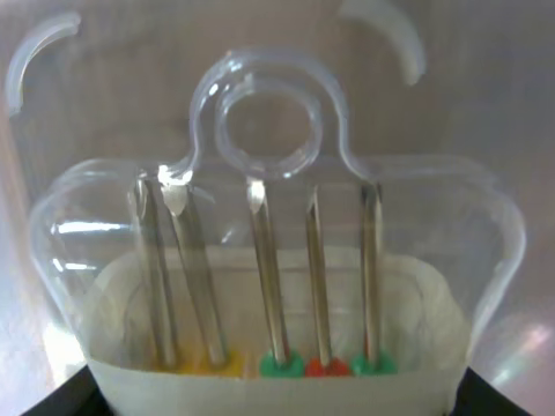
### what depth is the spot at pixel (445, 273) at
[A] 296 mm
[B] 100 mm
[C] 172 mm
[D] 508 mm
C

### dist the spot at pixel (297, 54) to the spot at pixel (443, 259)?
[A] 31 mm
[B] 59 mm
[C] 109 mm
C

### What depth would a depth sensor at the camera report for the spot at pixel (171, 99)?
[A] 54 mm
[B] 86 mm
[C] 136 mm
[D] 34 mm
C

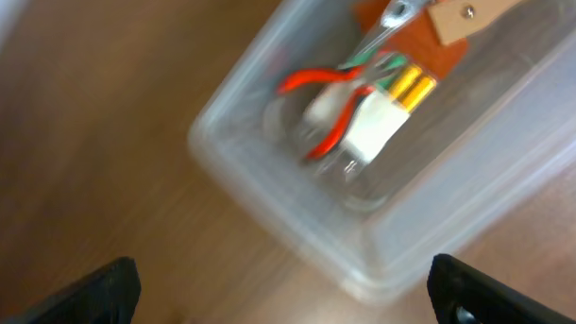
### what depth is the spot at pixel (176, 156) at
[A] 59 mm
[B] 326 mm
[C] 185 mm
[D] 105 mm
B

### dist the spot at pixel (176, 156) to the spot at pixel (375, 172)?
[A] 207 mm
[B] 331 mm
A

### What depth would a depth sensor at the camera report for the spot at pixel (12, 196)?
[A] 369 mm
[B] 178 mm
A

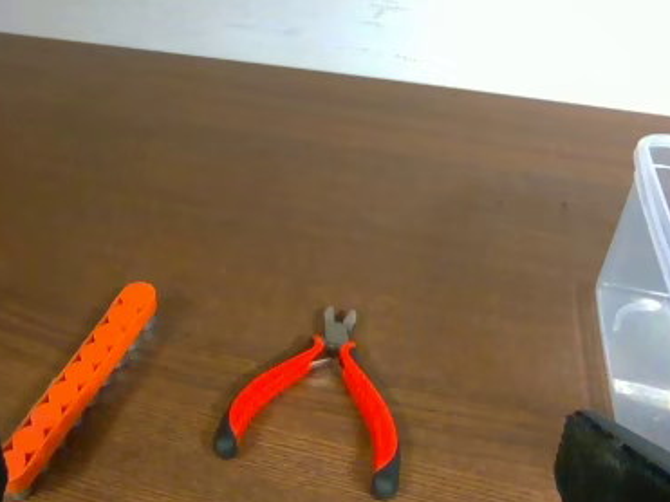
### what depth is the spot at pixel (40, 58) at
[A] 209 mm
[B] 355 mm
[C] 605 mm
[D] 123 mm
C

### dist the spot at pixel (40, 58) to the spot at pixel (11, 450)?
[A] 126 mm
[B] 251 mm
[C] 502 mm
C

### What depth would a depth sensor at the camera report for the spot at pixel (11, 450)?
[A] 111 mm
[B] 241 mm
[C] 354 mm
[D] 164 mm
B

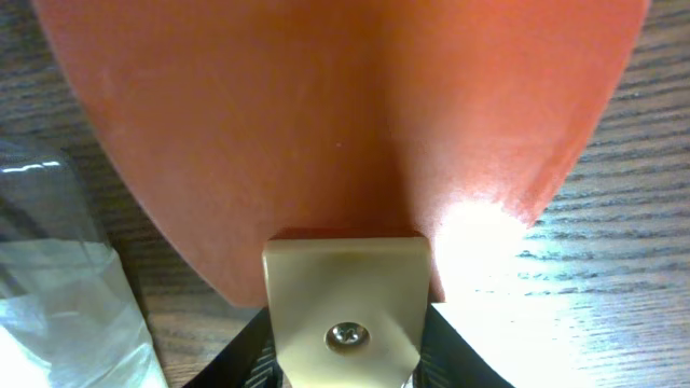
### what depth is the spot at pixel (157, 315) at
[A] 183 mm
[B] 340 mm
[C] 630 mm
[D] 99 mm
D

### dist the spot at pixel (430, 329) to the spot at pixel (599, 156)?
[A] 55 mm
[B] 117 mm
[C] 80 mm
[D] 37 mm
A

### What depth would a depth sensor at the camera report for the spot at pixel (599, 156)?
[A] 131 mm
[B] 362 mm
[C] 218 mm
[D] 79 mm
D

